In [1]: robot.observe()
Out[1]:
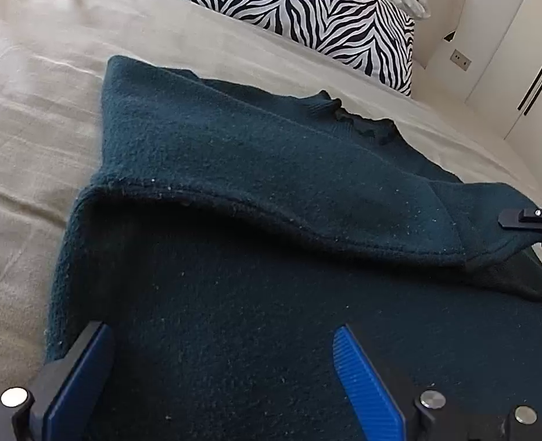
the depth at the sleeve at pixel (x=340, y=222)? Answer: 189 millimeters.
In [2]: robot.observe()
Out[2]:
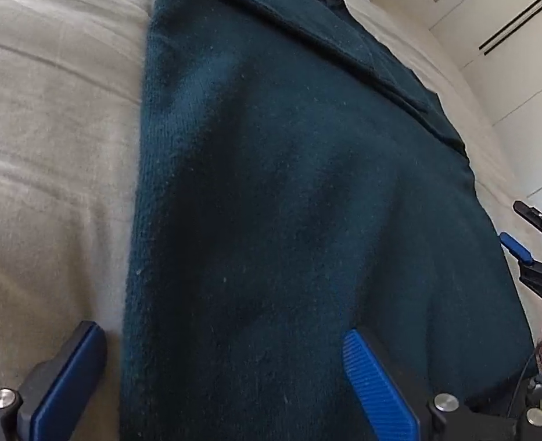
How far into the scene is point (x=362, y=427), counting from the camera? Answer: 135 millimeters.
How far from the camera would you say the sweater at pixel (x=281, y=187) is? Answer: 172 millimeters.
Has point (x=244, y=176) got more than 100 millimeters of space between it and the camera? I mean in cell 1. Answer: Yep.
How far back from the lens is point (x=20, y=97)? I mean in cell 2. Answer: 107 millimeters.
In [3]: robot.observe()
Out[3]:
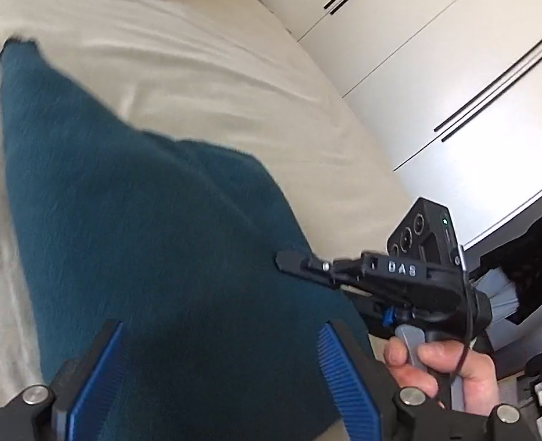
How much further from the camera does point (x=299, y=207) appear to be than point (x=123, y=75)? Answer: 107 millimeters.
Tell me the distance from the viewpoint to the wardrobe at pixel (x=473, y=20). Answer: 1346 millimeters.
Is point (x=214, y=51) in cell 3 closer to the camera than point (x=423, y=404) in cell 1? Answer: Nope.
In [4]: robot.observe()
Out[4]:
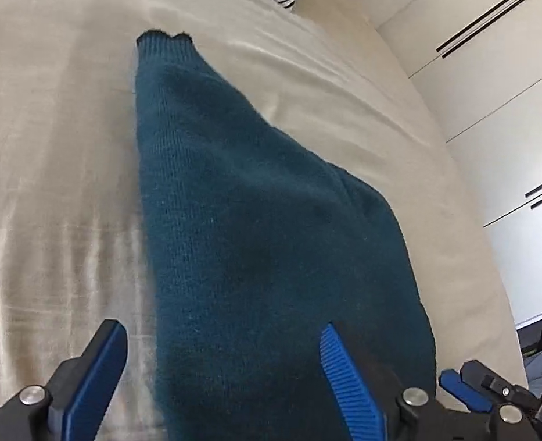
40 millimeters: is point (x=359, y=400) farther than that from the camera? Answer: Yep.
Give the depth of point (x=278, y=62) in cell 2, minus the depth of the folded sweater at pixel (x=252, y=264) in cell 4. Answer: 70 millimeters.
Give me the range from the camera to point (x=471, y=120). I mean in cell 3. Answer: 1431 millimeters.
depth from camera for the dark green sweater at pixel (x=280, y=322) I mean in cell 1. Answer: 136 millimeters.
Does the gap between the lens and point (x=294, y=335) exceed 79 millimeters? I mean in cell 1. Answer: Yep.
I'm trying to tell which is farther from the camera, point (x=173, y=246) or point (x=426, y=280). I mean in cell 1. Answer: Point (x=426, y=280).
